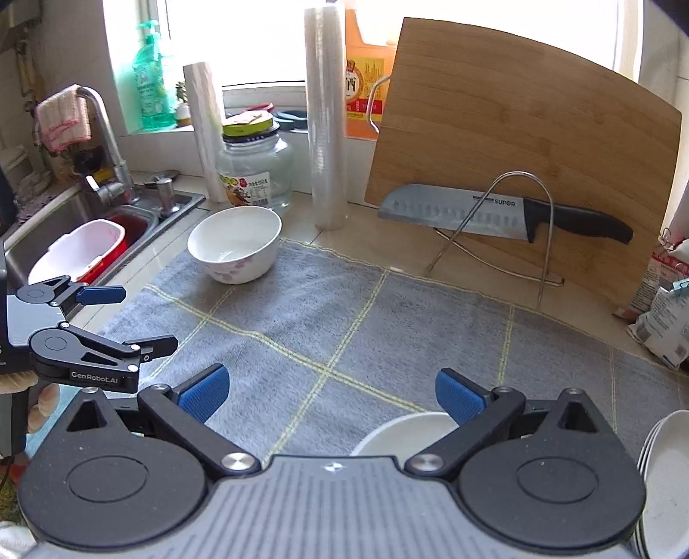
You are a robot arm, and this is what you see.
Query: So how far away from us is the point at <484, 148> in this picture?
Result: ~28.8cm
Query: What's the distance from my viewpoint to the point at <442, 214>?
Result: ~33.4cm
Query: What's the depth to the point at <130, 160>?
Result: ~67.1cm
Query: How far into the scene is the point at <550, 333>, counting from the camera?
Result: ~29.5cm
